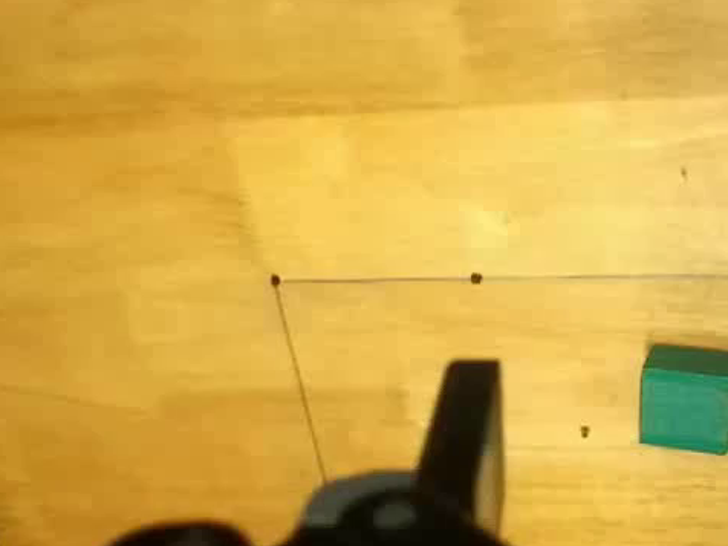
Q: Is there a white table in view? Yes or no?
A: no
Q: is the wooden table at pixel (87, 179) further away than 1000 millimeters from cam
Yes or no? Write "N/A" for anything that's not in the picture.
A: no
